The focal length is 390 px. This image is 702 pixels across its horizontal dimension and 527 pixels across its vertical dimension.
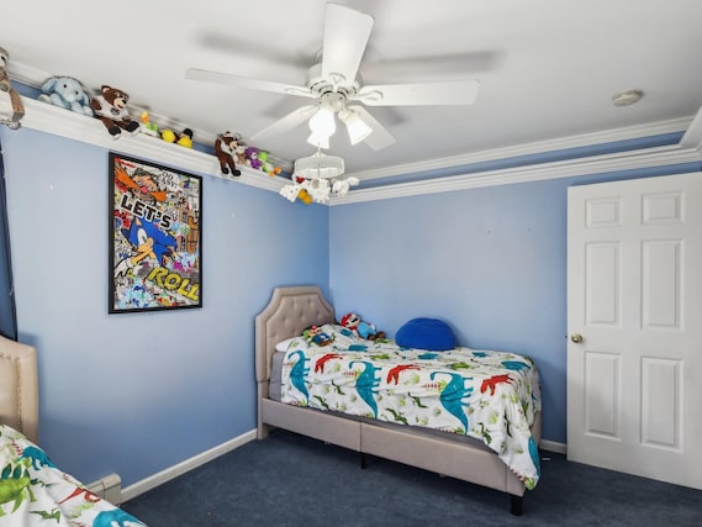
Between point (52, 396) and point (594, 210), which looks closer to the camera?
point (52, 396)

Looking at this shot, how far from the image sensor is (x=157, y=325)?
2.58m

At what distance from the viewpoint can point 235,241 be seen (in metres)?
3.12

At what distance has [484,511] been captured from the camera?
2.30 meters

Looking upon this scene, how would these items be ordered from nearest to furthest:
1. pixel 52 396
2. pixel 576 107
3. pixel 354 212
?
pixel 52 396, pixel 576 107, pixel 354 212

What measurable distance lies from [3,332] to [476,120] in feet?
9.68

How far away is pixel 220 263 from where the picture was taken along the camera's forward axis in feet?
9.85

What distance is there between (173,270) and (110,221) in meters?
0.51

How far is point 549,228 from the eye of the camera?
3.08 metres

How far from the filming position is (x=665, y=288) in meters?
2.59

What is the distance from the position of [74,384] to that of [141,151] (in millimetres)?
1448

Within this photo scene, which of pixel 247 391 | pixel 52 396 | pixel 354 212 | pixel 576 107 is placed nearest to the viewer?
pixel 52 396

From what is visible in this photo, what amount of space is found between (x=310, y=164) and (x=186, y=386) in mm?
1908

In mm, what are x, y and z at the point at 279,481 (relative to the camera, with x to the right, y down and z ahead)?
(-486, 1481, 2614)

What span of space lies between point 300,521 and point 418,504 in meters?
0.73

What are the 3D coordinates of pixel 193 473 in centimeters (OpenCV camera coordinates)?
(-111, 148, 271)

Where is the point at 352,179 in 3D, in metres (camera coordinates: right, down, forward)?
(0.01, -0.60, 2.74)

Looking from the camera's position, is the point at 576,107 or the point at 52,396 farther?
the point at 576,107

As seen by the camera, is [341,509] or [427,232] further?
[427,232]

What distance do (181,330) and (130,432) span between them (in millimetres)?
695

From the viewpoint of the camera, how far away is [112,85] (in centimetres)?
215

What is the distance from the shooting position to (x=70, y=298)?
2.15m

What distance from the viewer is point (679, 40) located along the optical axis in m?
1.75
